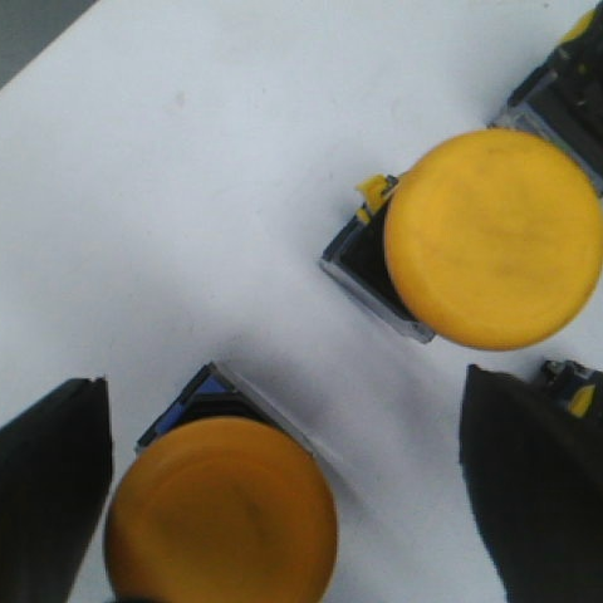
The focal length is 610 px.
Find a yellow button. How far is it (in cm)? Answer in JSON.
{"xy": [496, 231], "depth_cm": 10.5}
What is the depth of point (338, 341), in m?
0.178
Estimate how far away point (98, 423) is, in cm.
11.3
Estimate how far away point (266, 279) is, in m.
0.177
